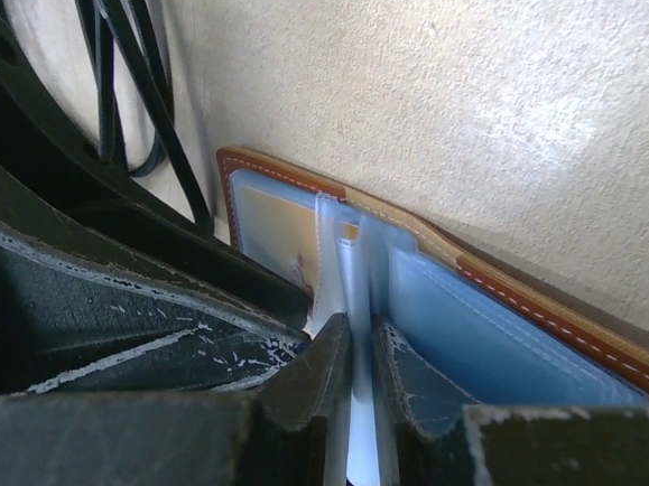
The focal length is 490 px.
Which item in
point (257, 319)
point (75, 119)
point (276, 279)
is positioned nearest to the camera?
point (257, 319)

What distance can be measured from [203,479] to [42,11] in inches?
11.62

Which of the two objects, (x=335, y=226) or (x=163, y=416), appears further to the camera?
(x=335, y=226)

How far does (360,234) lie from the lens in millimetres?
136

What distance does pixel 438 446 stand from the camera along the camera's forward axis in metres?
0.043

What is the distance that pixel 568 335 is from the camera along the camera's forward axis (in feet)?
0.316

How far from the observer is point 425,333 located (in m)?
0.126

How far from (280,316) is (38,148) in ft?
0.268

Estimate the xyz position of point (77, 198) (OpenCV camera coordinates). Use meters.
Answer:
(-0.066, -0.012, 0.137)

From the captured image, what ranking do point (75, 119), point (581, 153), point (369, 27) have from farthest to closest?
point (75, 119) → point (369, 27) → point (581, 153)

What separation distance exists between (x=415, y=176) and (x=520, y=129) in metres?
0.031

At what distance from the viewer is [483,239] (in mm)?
111

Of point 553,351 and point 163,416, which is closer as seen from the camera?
point 163,416

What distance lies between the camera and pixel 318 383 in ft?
0.289

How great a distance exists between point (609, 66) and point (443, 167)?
0.136 feet

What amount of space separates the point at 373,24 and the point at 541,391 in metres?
0.090

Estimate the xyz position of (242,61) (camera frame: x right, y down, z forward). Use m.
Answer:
(-0.025, -0.056, 0.151)

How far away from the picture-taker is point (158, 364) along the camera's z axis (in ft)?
0.443

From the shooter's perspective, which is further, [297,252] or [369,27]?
[297,252]

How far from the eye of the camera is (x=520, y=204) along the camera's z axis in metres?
0.100

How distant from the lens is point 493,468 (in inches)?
1.20

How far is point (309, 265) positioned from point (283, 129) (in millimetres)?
44

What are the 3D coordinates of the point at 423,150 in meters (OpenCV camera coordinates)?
(0.023, -0.022, 0.113)
